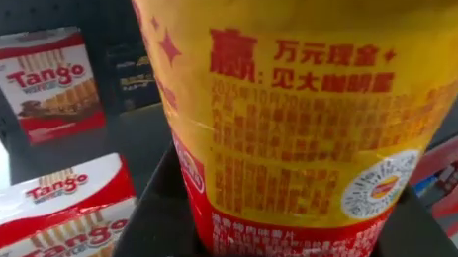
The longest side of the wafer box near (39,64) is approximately 12.8 cm.
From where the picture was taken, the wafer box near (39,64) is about 33.7 cm away.
